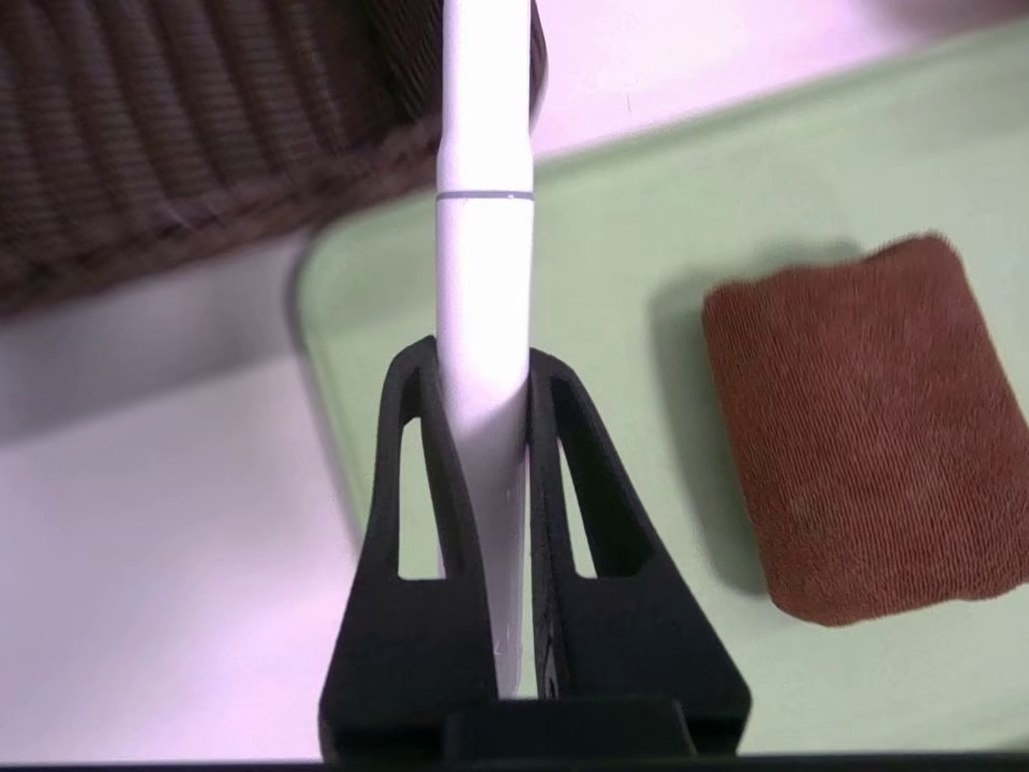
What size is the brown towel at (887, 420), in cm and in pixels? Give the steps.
True size ≈ 11.0 cm
Opposite edges: (849, 265), (932, 602)
Size in the image = sqrt((932 - 849)^2 + (602 - 265)^2) = 347 px
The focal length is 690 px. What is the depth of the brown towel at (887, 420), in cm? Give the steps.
Depth = focal length * true size / size in the image = 690 * 11.0 / 347 = 21.9 cm
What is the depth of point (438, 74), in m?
0.256
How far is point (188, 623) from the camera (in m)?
0.266
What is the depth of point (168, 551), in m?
0.270
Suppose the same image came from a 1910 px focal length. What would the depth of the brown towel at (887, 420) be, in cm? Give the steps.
Depth = focal length * true size / size in the image = 1910 * 11.0 / 347 = 60.5 cm
